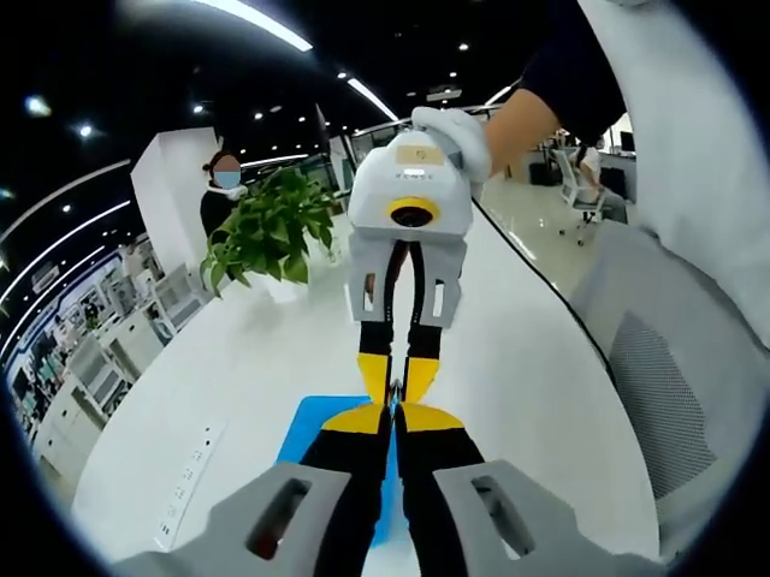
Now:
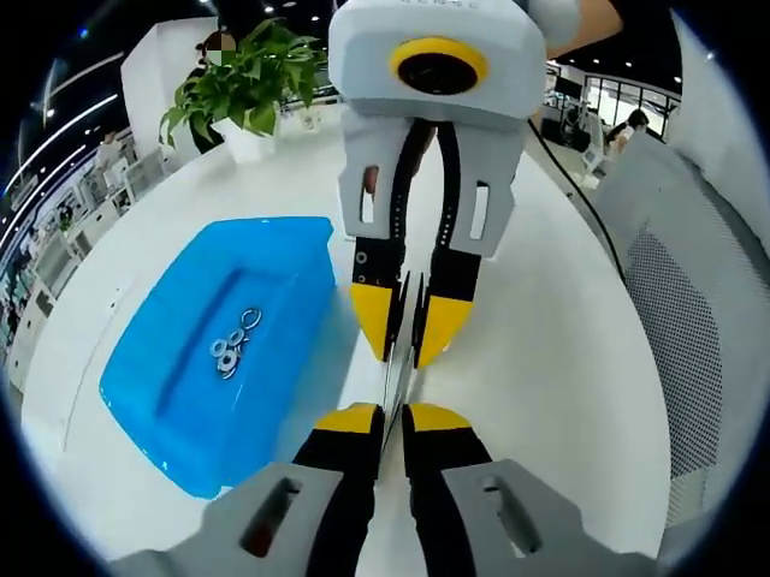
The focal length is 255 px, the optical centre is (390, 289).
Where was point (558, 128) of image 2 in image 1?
[545, 168]
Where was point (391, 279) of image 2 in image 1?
moved
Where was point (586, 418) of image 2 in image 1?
[566, 472]
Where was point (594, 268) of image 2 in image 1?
[577, 362]
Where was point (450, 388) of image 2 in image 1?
hidden
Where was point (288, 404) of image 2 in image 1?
[391, 498]
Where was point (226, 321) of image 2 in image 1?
hidden
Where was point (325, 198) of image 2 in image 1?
hidden
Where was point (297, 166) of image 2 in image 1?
[338, 314]
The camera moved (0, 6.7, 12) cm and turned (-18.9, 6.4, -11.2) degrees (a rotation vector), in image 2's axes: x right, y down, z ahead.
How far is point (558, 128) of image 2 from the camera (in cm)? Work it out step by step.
Same point in image 1: (545, 168)
Lens distortion: too large to triangulate
Estimated depth ≈ 340.2 cm
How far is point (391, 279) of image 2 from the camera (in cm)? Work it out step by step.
Same point in image 1: it moved, so can't triangulate
Estimated depth ≈ 11.8 cm
